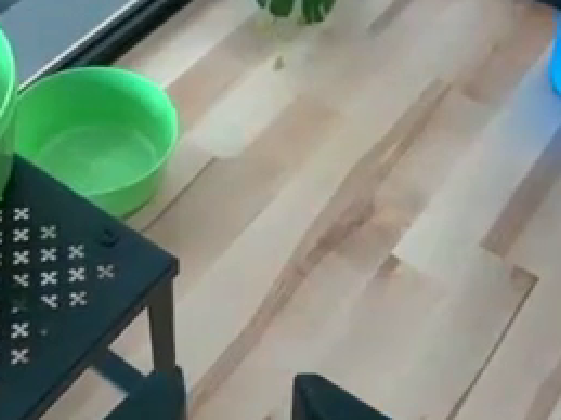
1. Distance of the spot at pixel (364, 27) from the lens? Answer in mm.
632 mm
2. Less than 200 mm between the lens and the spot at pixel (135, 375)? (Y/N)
N
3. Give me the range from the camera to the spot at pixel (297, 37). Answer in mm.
617 mm
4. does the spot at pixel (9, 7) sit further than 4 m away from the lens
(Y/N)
N
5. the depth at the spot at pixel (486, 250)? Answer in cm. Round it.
50 cm
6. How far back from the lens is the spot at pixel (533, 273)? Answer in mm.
489 mm
